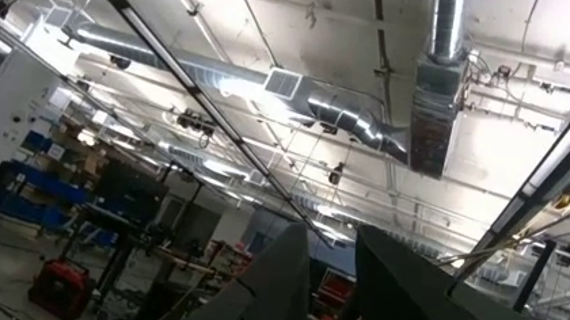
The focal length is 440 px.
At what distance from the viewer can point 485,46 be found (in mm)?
2915

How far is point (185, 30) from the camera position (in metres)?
4.37

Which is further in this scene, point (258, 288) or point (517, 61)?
point (517, 61)

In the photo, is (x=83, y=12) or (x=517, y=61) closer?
(x=517, y=61)

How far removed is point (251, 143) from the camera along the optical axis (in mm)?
5824

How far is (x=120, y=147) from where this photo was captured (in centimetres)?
582.4

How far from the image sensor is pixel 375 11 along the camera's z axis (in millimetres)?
3013

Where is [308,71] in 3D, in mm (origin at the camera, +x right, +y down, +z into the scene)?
(221, -820, 4072)

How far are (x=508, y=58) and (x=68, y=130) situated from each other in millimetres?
5142

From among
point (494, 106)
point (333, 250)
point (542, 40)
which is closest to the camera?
point (542, 40)

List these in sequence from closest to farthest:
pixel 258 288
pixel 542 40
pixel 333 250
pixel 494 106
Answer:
1. pixel 258 288
2. pixel 542 40
3. pixel 494 106
4. pixel 333 250

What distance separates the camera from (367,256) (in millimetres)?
89

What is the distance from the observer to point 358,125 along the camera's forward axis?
12.588ft

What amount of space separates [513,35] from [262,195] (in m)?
3.69

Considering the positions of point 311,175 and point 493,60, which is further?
point 311,175

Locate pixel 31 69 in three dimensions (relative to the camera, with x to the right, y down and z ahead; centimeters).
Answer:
(-299.1, -106.6, 523.3)

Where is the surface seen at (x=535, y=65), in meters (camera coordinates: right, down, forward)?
(1.662, -0.626, 2.868)

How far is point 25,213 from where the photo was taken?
5339mm

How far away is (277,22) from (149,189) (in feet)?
8.44

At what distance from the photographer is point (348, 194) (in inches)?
226.66

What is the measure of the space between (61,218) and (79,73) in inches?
74.21

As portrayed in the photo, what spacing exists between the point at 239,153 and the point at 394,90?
2.59 m

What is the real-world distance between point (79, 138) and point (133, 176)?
1.16 meters
